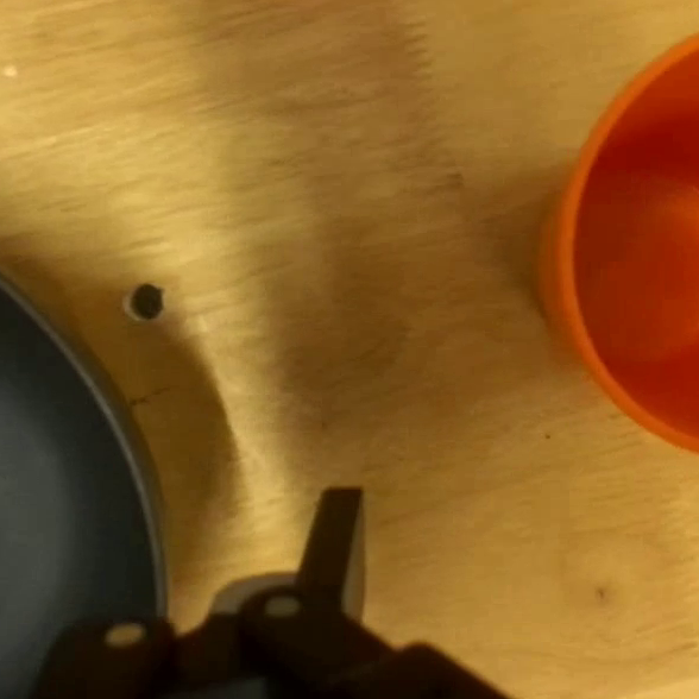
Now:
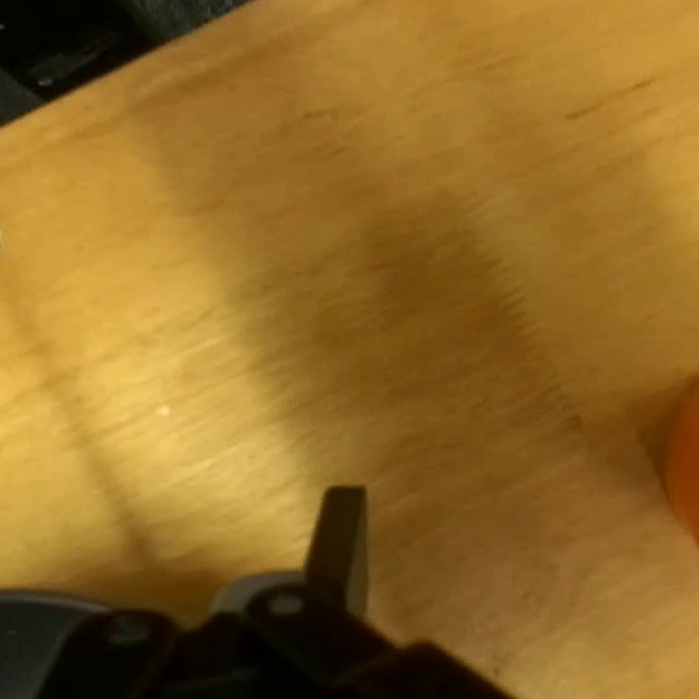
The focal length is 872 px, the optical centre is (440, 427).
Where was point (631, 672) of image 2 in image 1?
[463, 451]
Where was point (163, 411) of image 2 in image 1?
[9, 72]
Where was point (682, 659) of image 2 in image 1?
[516, 447]
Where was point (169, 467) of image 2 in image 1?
[7, 136]
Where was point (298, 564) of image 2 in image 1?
[136, 272]
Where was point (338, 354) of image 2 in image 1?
[216, 50]
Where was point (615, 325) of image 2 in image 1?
[515, 85]
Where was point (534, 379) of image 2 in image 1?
[421, 125]
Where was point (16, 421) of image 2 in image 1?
out of view
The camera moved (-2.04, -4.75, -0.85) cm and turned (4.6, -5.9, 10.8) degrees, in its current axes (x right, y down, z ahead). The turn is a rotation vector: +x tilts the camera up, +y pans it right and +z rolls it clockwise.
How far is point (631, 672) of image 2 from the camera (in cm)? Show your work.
Match in image 1: (463, 451)
Lens distortion: small
With the camera's turn undone = (463, 451) rotated by (-4.6, 5.9, -10.8) degrees = (564, 508)
Disparity in y = 508 − 672 = -164 px
Pixels from centre = 508 − 427 = 81 px
Depth = (focal length × move down − pixels from centre × move ahead) ÷ disparity = (872 × (-4.75) − 81 × (-0.85)) ÷ (-164) = (-4142 − (-68.85)) ÷ (-164) = -4073.15 ÷ (-164) = 24.8 cm
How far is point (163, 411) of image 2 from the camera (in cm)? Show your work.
Match in image 1: (9, 72)
Lens distortion: small
With the camera's turn undone = (9, 72) rotated by (-4.6, 5.9, -10.8) degrees = (77, 237)
Disparity in y = 237 − 411 = -174 px
Pixels from centre = 237 − 427 = -190 px
Depth = (focal length × move down − pixels from centre × move ahead) ÷ disparity = (872 × (-4.75) − (-190) × (-0.85)) ÷ (-174) = (-4142 − 161.5) ÷ (-174) = -4303.5 ÷ (-174) = 24.7 cm
